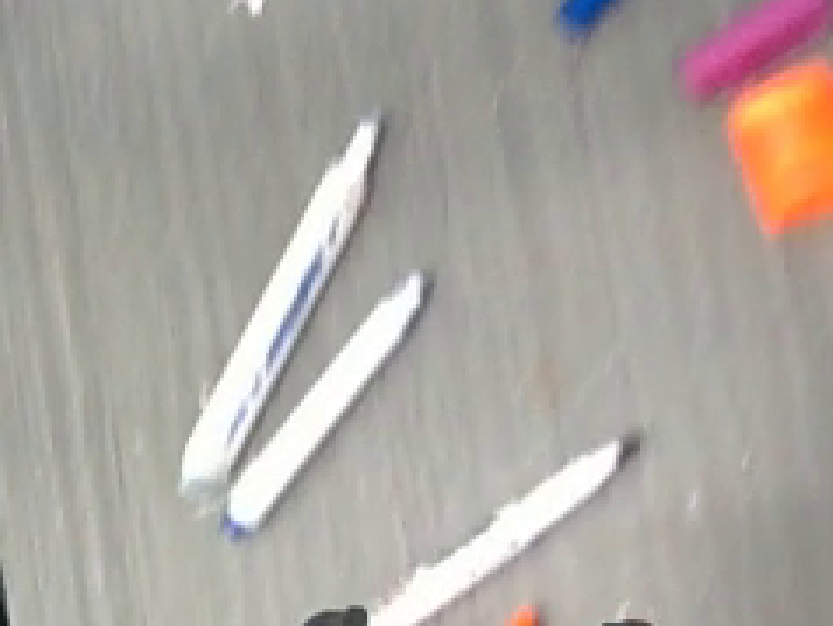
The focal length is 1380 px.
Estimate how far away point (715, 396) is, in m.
0.34
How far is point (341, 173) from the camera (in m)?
0.36
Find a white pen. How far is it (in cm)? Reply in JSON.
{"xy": [327, 222], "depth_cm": 36.1}
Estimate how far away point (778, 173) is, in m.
0.33
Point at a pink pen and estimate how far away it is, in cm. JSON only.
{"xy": [792, 12], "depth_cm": 33.2}
